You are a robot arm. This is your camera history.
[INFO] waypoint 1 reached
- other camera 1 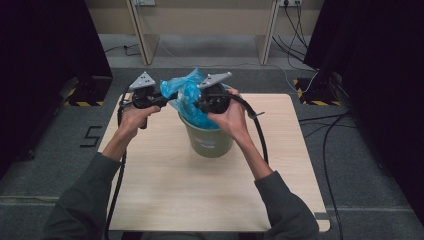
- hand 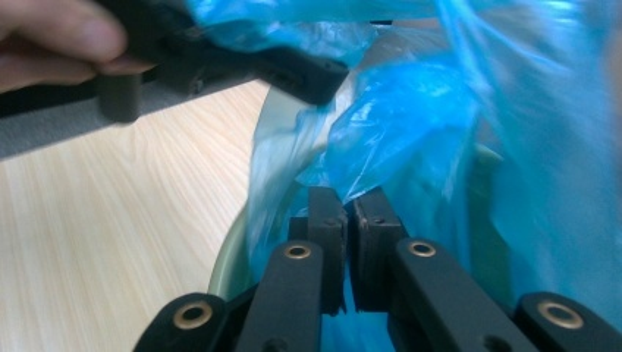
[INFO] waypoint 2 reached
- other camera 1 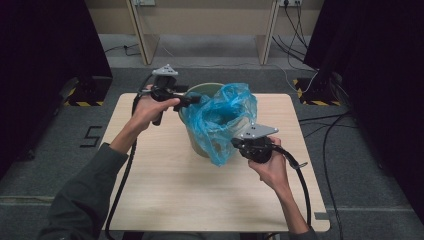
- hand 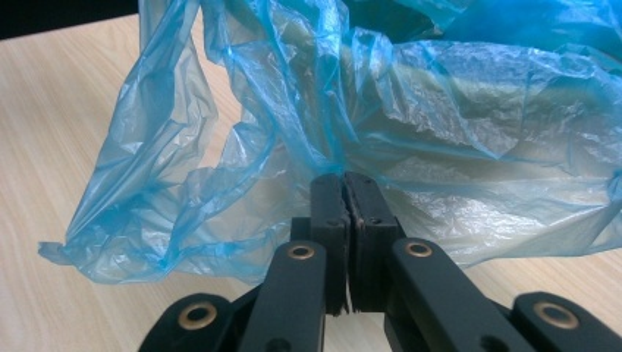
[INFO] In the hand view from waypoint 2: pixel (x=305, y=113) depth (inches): 4.2
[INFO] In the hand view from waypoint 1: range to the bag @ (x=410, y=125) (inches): 4.3
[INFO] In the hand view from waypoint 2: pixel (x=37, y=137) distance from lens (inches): 12.6
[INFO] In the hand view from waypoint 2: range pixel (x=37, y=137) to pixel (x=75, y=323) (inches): 8.1
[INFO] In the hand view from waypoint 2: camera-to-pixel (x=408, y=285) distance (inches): 2.3
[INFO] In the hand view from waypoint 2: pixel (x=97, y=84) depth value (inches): 14.9
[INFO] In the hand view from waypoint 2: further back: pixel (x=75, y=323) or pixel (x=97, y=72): pixel (x=97, y=72)
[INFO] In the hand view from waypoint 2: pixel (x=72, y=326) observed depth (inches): 8.7
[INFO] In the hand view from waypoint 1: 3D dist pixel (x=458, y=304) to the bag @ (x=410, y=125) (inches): 2.7
